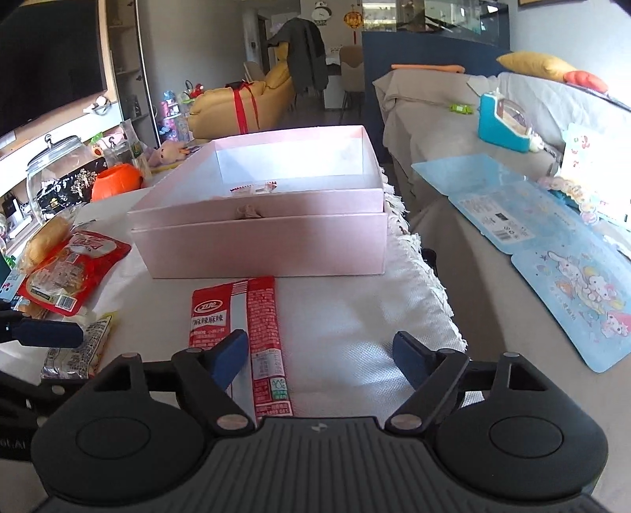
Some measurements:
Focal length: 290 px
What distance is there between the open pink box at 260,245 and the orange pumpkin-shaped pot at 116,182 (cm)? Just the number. 57.8
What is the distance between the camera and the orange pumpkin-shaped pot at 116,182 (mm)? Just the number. 544
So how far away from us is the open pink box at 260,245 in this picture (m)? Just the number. 0.200
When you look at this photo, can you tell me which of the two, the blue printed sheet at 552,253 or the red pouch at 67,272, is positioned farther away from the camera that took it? blue printed sheet
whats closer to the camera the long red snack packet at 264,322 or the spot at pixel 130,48 long red snack packet at 264,322
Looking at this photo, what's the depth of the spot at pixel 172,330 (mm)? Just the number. 183
